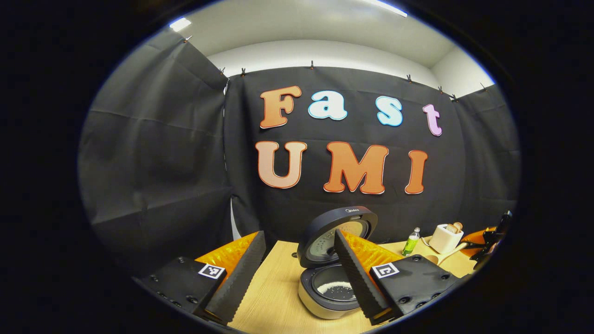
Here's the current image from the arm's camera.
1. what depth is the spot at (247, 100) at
37.3 inches.
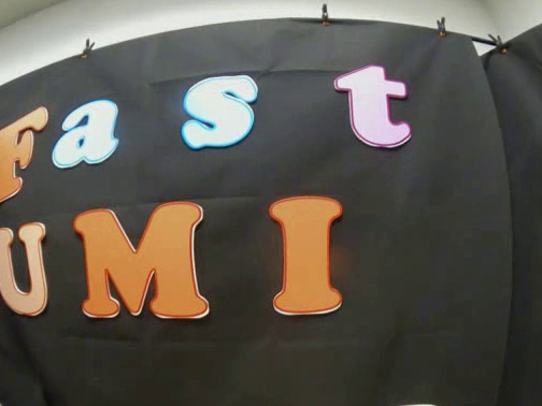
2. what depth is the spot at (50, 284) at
33.0 inches.
